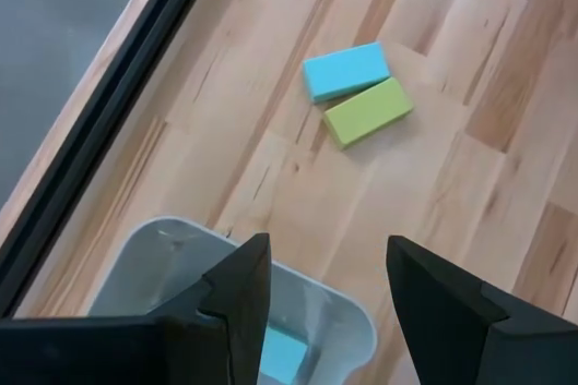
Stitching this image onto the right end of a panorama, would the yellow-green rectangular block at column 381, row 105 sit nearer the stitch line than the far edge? No
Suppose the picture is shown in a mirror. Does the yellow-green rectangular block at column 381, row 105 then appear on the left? Yes
